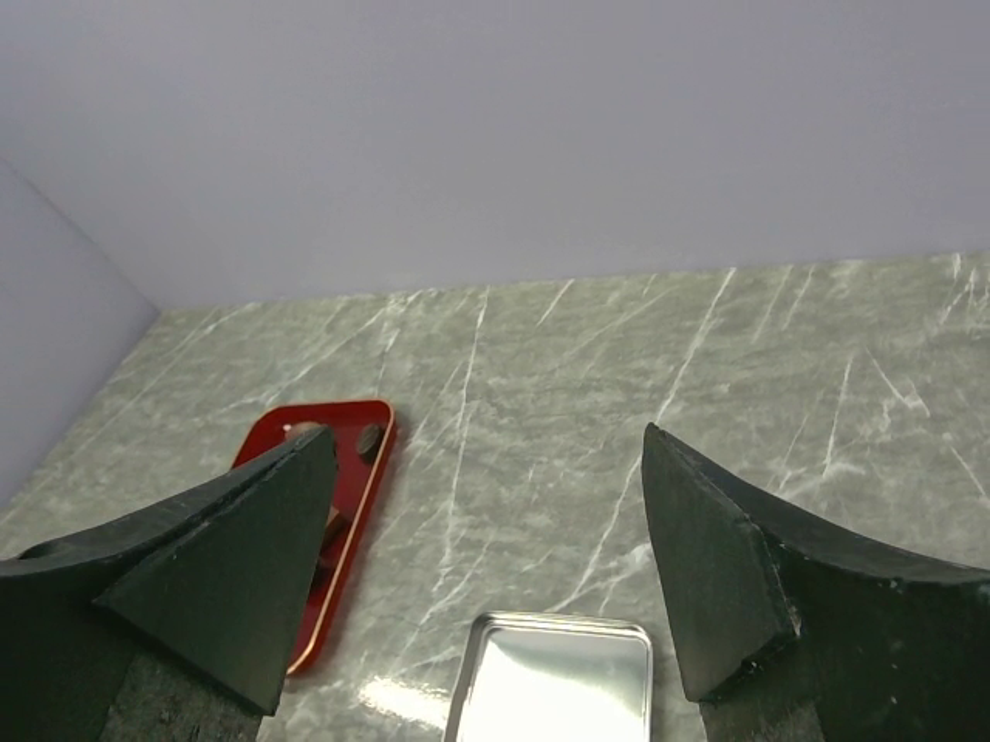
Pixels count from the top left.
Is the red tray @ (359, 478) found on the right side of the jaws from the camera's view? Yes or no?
No.
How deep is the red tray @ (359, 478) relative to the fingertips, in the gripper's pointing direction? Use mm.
182 millimetres.
